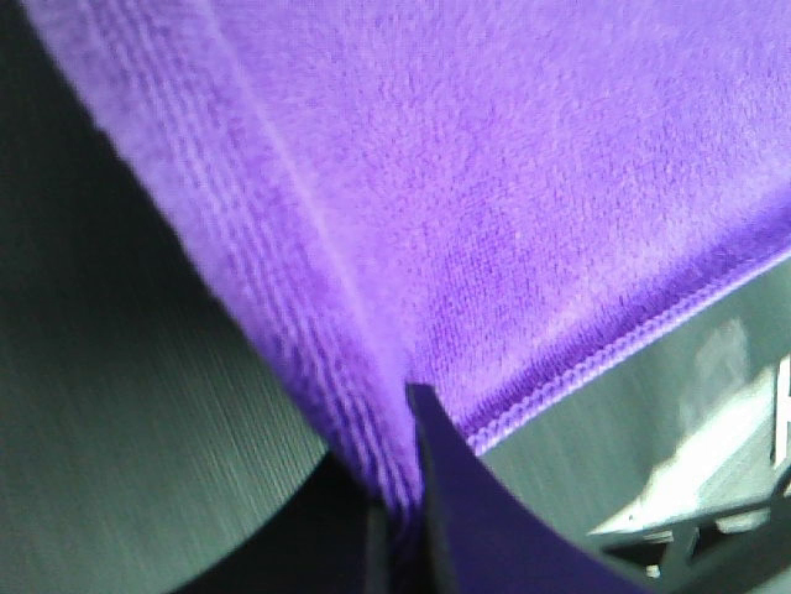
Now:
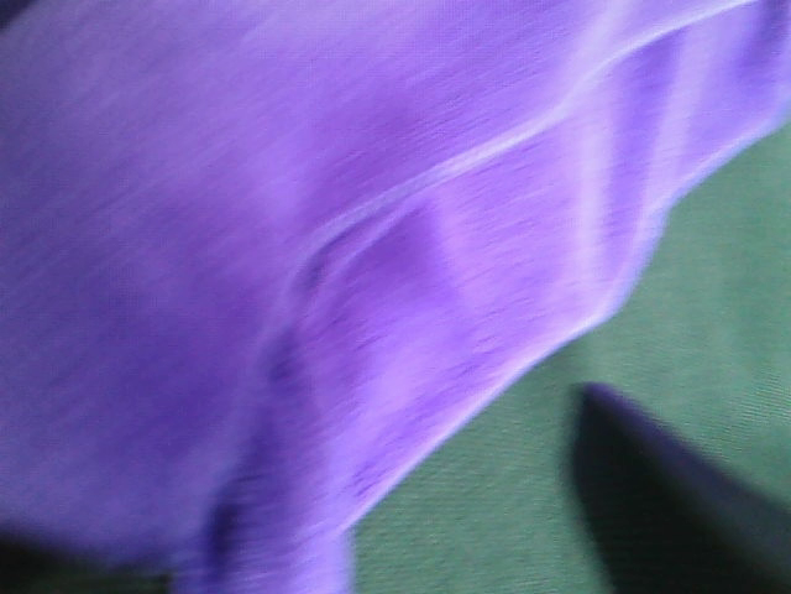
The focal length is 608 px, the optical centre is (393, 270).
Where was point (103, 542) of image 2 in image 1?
on the gripper
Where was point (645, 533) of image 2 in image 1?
on the gripper
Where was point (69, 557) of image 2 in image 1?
on the gripper
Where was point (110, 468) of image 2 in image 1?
on the gripper
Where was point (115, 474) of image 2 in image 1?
on the gripper
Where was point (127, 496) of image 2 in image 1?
on the gripper
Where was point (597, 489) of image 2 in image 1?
on the gripper
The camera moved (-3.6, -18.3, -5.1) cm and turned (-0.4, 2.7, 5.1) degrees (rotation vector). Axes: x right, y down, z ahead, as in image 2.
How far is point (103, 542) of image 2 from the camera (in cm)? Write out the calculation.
In image 1: it moves with the camera, so can't triangulate
Estimated depth ≈ 7.9 cm
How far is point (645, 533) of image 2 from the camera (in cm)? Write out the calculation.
In image 1: it moves with the camera, so can't triangulate
Estimated depth ≈ 9.4 cm
